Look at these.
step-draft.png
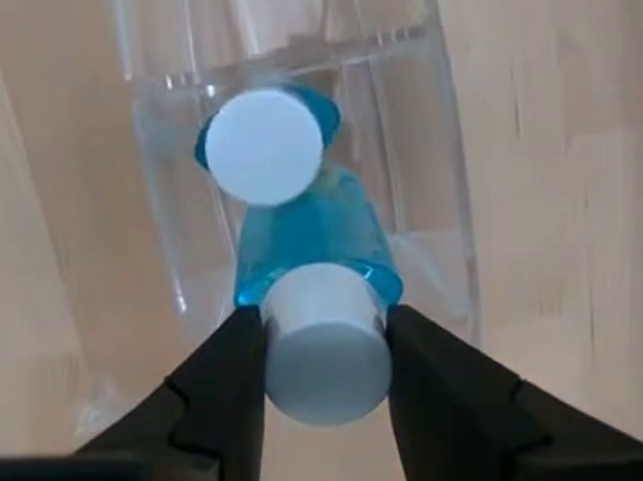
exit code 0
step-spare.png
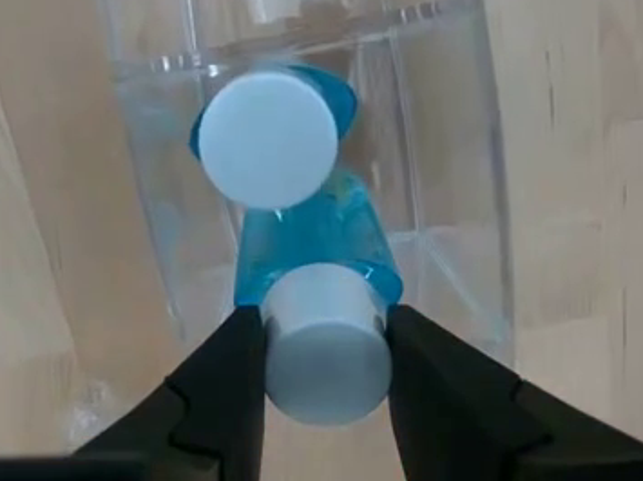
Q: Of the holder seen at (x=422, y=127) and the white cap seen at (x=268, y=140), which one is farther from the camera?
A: The holder, I'd say.
